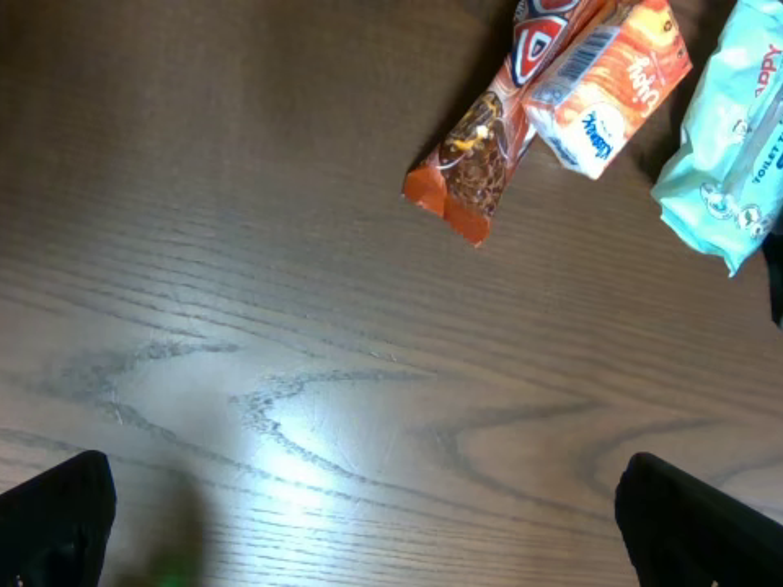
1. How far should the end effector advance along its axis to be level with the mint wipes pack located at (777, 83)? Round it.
20 cm
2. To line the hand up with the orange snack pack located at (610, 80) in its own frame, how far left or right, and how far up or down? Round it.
right 11 cm; up 5 cm
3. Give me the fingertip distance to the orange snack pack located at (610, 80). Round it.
22 cm
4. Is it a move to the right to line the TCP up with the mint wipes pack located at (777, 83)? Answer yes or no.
yes
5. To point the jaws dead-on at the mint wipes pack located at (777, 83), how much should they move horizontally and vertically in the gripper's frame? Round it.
right 20 cm; up 5 cm
